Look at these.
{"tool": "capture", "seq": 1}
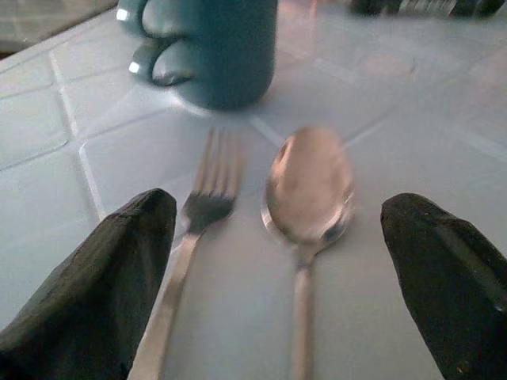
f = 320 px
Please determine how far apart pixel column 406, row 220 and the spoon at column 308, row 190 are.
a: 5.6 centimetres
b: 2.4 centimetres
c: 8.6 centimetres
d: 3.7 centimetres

a

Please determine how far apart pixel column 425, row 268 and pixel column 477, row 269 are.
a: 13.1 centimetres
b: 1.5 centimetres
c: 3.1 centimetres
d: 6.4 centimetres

b

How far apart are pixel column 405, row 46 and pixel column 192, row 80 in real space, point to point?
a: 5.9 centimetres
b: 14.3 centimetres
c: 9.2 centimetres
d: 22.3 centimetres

d

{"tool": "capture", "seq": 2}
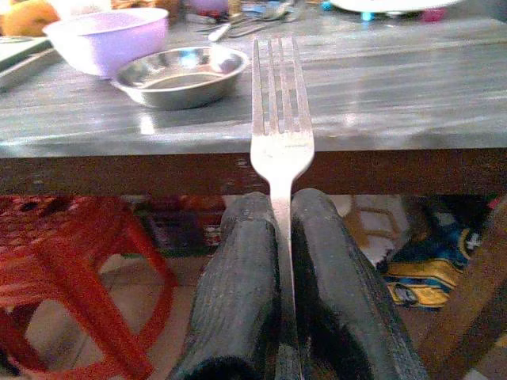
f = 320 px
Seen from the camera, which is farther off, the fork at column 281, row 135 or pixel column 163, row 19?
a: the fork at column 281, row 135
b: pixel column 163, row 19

b

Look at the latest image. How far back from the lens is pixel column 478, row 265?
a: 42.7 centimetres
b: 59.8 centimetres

a

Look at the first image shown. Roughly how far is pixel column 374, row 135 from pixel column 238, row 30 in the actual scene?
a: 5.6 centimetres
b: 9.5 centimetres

b

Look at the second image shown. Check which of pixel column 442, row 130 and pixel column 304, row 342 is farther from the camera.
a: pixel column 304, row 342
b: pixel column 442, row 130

b

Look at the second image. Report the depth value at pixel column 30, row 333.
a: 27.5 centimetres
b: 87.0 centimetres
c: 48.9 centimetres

b

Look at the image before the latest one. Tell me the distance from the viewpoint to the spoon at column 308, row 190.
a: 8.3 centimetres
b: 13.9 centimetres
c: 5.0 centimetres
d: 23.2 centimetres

b

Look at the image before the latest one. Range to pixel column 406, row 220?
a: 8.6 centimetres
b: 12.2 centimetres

a

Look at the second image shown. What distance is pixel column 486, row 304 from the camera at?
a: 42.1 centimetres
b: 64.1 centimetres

a

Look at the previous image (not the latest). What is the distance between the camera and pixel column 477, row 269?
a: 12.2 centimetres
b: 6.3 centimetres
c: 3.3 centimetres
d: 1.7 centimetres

b

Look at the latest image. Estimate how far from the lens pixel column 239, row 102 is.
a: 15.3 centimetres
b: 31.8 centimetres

b

